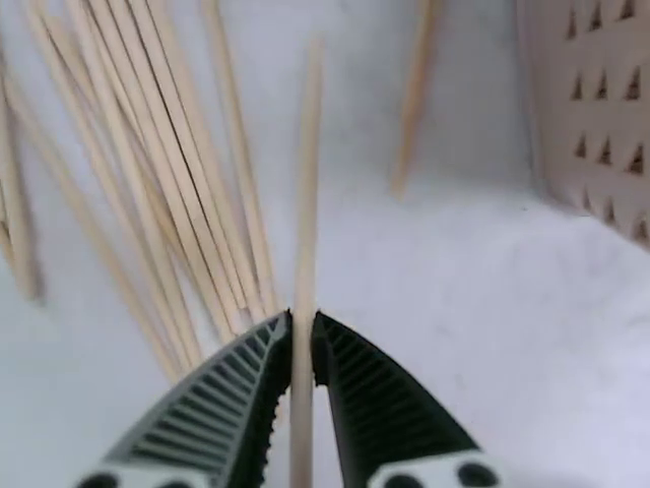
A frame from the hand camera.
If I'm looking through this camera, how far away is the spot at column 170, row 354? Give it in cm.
About 22.1 cm from the camera.
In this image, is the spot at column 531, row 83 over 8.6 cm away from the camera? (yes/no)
yes
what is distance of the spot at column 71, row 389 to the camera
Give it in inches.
9.3 in from the camera.
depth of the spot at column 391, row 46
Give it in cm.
I'd estimate 16.3 cm.
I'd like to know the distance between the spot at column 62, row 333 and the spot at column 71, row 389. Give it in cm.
Just about 3.2 cm.
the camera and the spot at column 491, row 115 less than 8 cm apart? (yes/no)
no
